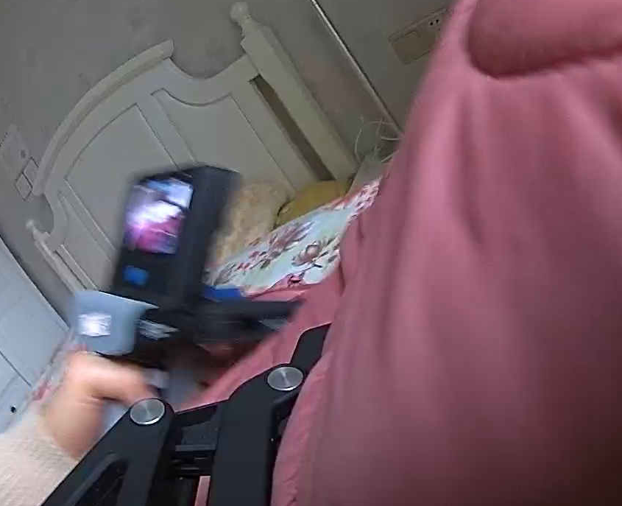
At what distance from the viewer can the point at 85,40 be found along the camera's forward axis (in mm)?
1344

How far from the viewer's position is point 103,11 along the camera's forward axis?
4.157ft

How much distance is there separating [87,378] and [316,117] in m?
1.094

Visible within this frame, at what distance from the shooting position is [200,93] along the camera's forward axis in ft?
4.234

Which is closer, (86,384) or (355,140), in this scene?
(86,384)

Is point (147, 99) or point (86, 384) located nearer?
point (86, 384)

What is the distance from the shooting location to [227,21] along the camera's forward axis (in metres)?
1.176

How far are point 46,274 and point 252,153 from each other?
152.0 centimetres

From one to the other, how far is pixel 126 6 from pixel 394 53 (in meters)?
0.890

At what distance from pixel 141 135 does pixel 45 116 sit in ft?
1.871

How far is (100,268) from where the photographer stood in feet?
6.168

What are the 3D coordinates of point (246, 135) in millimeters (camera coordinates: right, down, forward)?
(-199, -342, 1322)

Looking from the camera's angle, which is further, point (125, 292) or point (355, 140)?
point (355, 140)

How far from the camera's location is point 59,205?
1.762m

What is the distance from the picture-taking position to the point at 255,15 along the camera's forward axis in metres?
1.142

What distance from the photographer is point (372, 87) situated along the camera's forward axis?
44.57 inches

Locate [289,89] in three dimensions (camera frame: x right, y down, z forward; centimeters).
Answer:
(-7.0, -44.1, 119.1)

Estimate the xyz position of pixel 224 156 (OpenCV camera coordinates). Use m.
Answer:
(-0.275, -0.289, 1.382)

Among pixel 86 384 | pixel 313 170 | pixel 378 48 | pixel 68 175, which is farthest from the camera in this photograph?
pixel 68 175

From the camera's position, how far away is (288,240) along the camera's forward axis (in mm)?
607

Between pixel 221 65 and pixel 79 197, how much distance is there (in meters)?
0.882

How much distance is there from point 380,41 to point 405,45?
0.223ft

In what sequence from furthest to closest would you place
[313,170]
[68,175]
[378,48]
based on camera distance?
[68,175] → [313,170] → [378,48]
